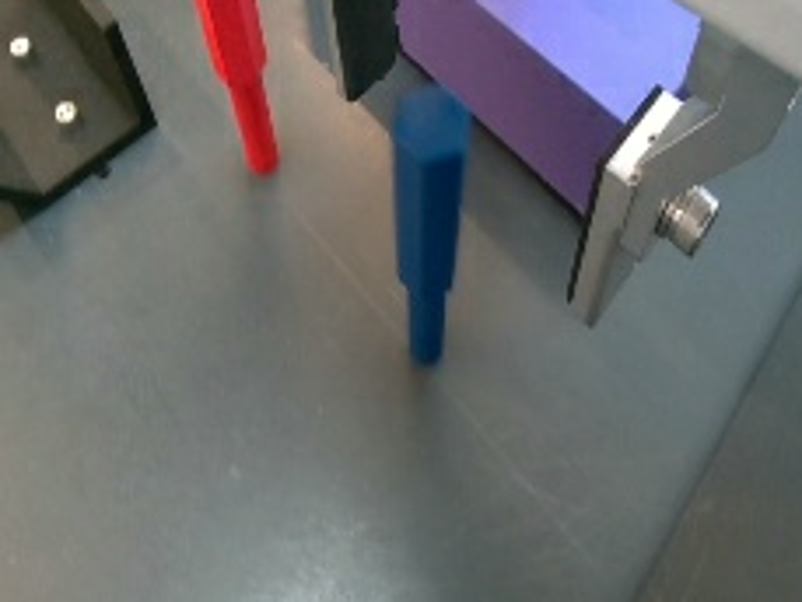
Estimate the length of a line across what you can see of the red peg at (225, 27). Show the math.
Actual size ≈ 2.1 cm
Endpoints: (203, 34), (257, 19)
Apparent size = √((257 − 203)² + (34 − 19)²) = 56 px
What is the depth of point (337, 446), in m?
0.214
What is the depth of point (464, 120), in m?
0.150
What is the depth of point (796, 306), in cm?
23.5
